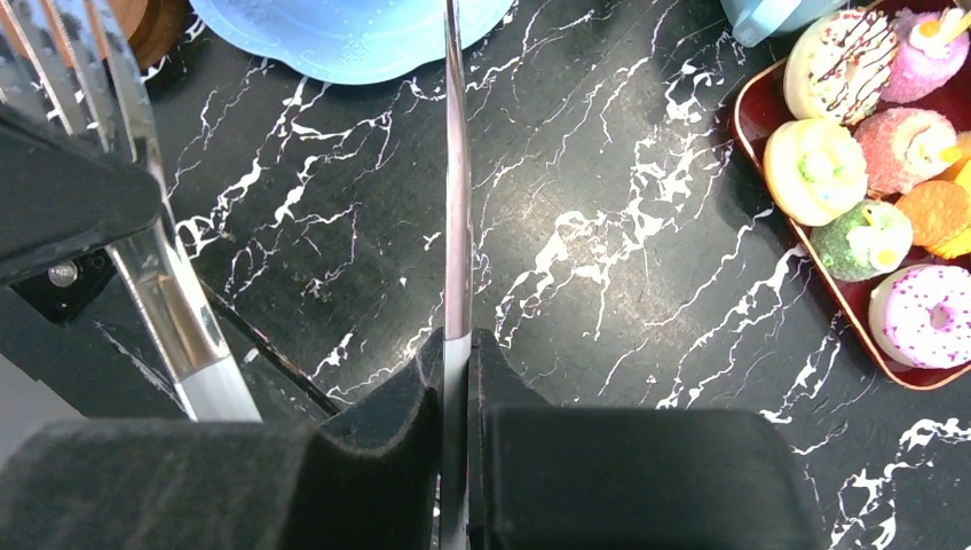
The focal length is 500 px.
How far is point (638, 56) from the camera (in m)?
0.346
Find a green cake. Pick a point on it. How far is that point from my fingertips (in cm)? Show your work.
Where the fingertips would meet: at (460, 339), depth ≈ 14.9 cm
Green cake: at (861, 243), depth ≈ 31.1 cm
Forward = object depth - fingertip depth = 31.1 - 14.9 = 16.2 cm
Right of the fingertips ≈ 24.5 cm
Down from the fingertips ≈ -4.1 cm
Total distance = √(forward² + right² + down²) = √(16.2² + 24.5² + (-4.1)²) = 29.7 cm
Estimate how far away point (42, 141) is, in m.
0.096
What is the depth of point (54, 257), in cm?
9.4
